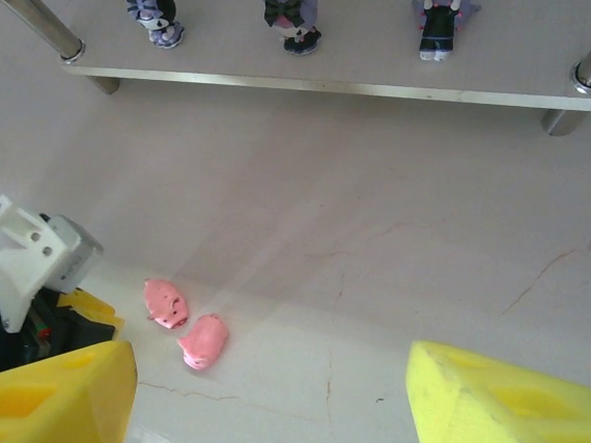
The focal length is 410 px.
<question>If the dark figurine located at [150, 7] were slid sideways to the farther side edge of the photo, which edge would it reach, left or right?</question>
<answer>Right.</answer>
<question>Which way should a virtual pan shift the view, right or left, so that the dark figurine drifts toward the edge?</question>
<answer>Right.</answer>
